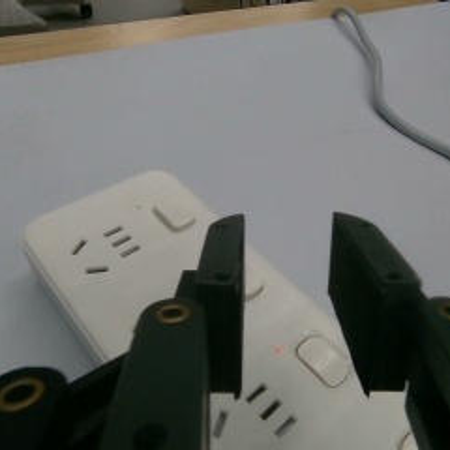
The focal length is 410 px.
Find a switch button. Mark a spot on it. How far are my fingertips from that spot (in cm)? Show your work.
Where the fingertips would meet: at (280, 252), depth ≈ 11.4 cm
Switch button: at (321, 362), depth ≈ 13.6 cm
Forward = object depth - fingertip depth = 13.6 - 11.4 = 2.2 cm
Right of the fingertips ≈ 1.6 cm
Down from the fingertips ≈ 3.8 cm
Total distance = √(forward² + right² + down²) = √(2.2² + 1.6² + 3.8²) = 4.7 cm
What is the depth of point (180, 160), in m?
0.247
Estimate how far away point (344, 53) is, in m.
0.384
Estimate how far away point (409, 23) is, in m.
0.464
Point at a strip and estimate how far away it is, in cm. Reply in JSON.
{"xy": [120, 246], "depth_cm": 15.9}
